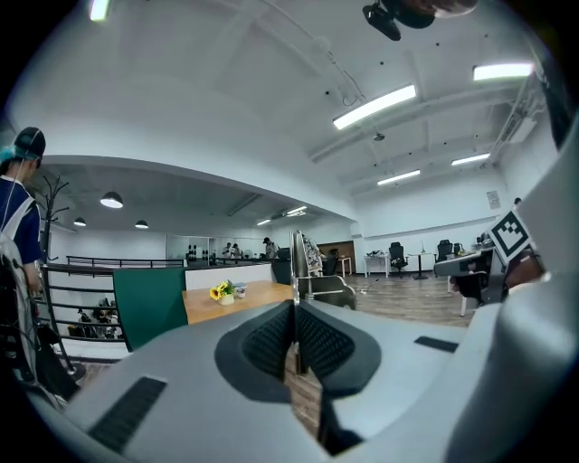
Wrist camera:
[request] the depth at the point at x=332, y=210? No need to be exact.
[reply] 3.6 m
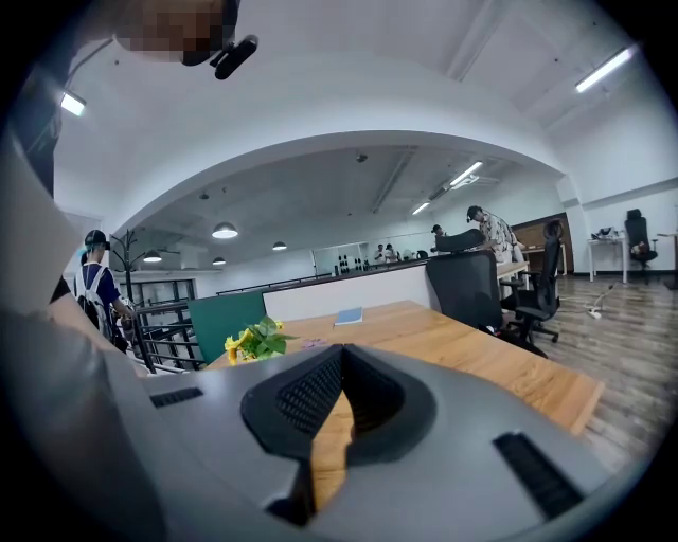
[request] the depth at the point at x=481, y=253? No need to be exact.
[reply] 0.9 m
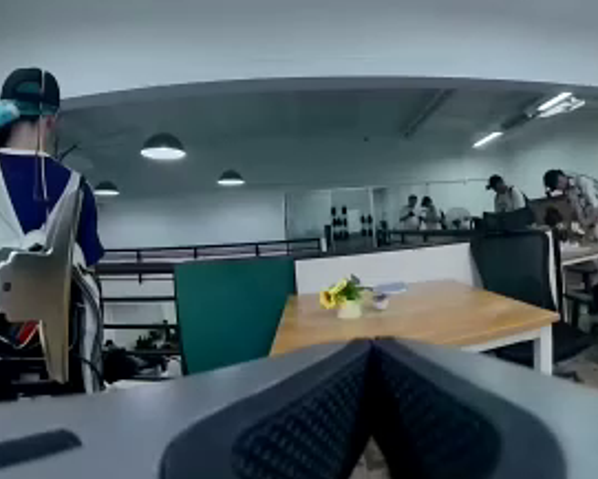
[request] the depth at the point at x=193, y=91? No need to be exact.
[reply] 2.2 m
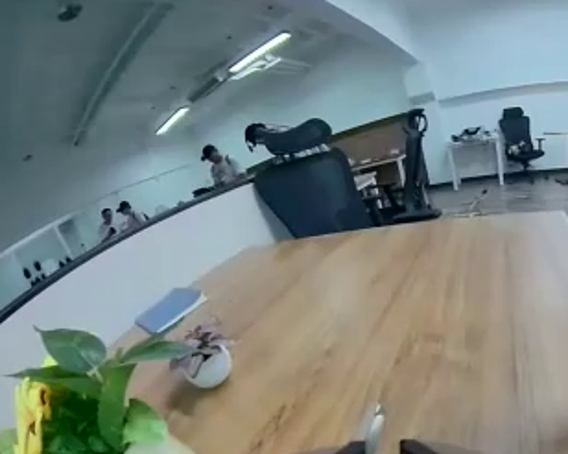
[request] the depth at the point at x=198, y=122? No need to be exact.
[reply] 6.6 m
